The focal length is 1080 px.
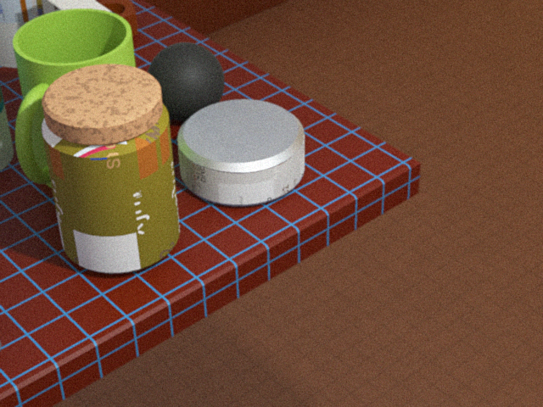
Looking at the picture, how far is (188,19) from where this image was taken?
2.22 m

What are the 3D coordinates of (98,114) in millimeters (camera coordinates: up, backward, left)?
(50, -601, 96)

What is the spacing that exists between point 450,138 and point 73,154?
1.42 meters

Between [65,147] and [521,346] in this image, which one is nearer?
[65,147]

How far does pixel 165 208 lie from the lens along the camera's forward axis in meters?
0.65

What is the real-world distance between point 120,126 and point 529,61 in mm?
1695

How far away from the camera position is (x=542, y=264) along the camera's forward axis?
65.99 inches

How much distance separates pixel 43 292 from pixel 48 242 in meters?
0.05

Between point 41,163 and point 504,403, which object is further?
point 504,403

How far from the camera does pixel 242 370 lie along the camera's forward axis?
1511 mm

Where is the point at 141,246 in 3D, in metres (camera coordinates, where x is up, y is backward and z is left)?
(-0.026, -0.647, 0.078)

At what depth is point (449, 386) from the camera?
148.0 cm

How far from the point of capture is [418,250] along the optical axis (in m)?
1.71

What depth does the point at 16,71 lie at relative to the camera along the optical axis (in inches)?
33.80

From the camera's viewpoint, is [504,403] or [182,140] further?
[504,403]

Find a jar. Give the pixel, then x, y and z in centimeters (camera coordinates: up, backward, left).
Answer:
(111,167), at (2.0, -60.7, 9.0)

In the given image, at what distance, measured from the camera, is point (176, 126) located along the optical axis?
0.79 m

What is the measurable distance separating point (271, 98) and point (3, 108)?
0.20m
